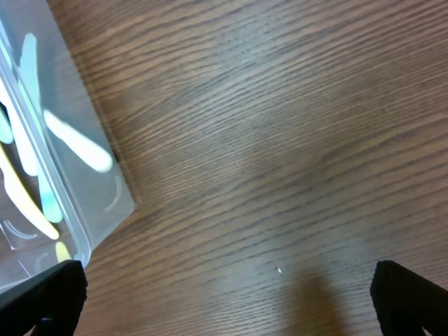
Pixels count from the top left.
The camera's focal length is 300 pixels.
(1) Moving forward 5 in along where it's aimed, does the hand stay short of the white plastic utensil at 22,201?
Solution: Yes
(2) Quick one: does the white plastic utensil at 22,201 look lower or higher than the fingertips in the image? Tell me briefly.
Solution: The white plastic utensil at 22,201 is higher in the image.
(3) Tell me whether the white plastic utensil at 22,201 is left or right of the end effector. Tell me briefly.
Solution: I'd say left.
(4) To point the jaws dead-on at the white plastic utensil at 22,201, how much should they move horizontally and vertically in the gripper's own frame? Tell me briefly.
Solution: Move the gripper 8.0 in left and 3.4 in down.
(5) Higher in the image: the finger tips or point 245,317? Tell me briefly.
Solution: The finger tips are higher in the image.
